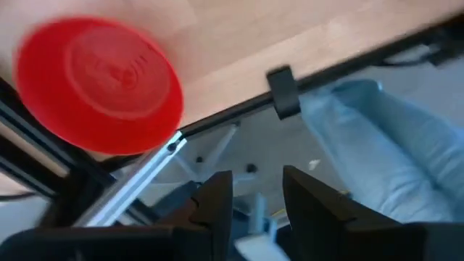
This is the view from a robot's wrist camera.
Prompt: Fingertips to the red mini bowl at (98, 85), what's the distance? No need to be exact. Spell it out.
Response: Twenty centimetres.

